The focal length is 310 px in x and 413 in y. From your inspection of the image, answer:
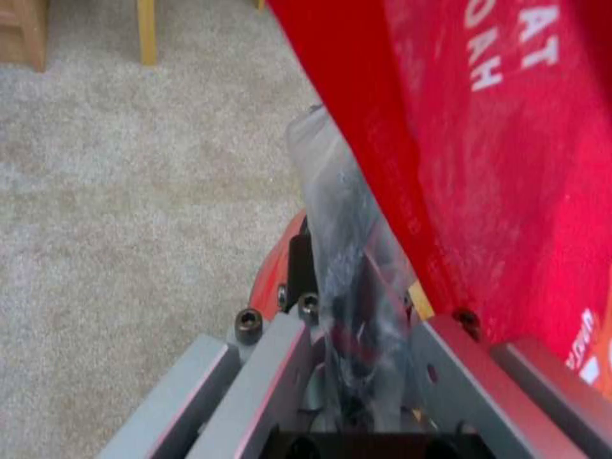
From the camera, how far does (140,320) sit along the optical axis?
39.5cm

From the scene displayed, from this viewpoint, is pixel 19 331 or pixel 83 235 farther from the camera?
pixel 83 235

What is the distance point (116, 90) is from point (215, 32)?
271 millimetres

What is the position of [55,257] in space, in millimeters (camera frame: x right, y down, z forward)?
(-320, 27, 396)

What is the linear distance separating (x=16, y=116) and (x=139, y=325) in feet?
1.059

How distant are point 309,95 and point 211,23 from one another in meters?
0.269

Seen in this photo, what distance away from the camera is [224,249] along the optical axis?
479mm

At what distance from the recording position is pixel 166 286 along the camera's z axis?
0.425 metres

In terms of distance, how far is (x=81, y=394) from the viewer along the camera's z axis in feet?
1.118

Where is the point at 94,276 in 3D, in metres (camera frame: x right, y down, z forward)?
(-0.272, 0.046, 0.400)

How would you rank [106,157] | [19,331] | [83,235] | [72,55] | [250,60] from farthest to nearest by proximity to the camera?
[250,60], [72,55], [106,157], [83,235], [19,331]

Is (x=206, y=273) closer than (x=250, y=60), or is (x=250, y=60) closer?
(x=206, y=273)

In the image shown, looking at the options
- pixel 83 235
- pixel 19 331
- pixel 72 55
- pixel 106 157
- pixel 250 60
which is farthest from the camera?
pixel 250 60

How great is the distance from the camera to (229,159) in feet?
1.853

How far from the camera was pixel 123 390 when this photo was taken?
356 millimetres

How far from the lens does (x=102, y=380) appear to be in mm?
353

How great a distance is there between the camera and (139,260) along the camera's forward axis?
1.406 feet

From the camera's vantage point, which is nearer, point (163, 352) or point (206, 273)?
point (163, 352)

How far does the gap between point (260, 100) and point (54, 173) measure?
0.377m

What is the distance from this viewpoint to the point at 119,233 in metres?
0.437

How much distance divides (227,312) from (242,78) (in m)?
0.419

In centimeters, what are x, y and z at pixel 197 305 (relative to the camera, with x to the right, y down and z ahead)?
(-14.8, 7.9, 42.7)

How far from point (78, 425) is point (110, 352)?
0.202 feet
